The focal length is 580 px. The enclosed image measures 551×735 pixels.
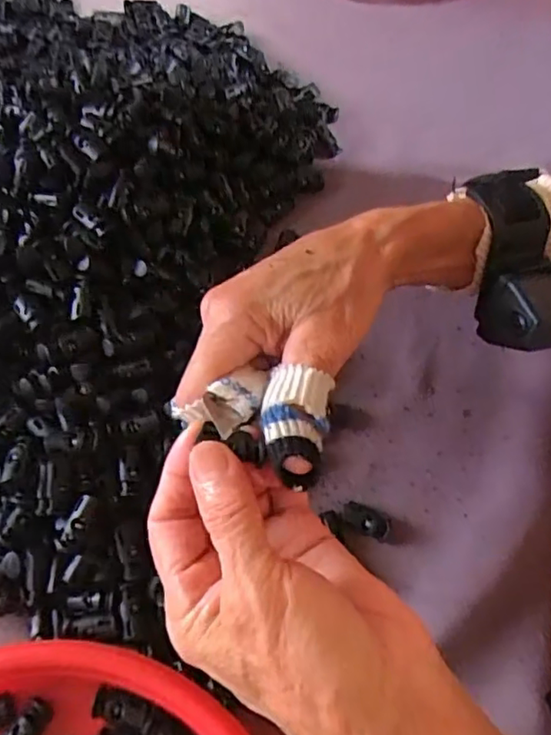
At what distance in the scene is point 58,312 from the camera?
1.082ft

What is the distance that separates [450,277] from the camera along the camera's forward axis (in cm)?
28.8

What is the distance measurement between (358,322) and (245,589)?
0.349 feet

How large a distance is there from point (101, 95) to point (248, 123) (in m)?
0.100

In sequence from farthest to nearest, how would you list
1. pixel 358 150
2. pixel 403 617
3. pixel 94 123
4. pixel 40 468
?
pixel 358 150 → pixel 94 123 → pixel 40 468 → pixel 403 617

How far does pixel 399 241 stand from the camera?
0.253m

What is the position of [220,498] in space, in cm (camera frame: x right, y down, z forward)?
(-1.9, 4.5, 20.9)

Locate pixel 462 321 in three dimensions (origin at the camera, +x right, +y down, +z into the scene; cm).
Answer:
(12.2, -3.1, 37.3)

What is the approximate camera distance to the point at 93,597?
1.024ft

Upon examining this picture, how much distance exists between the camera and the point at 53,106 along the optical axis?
372 millimetres

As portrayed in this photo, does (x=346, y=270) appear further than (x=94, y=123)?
No

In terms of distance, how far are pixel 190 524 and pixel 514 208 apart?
20.6cm

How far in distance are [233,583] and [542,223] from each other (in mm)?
220

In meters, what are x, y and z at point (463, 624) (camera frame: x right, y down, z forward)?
(0.097, 0.131, 0.314)

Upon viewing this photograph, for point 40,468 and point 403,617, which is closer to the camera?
point 403,617

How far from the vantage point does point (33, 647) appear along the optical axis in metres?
0.297

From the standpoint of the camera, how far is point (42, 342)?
0.328 metres

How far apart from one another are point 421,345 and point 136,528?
0.657 feet

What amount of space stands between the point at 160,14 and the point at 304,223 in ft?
0.715

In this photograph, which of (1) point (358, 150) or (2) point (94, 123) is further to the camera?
(1) point (358, 150)

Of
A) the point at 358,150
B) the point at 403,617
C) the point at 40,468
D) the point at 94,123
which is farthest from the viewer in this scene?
the point at 358,150

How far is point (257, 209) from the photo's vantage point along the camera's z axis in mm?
384

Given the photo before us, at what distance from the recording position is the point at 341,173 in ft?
1.331
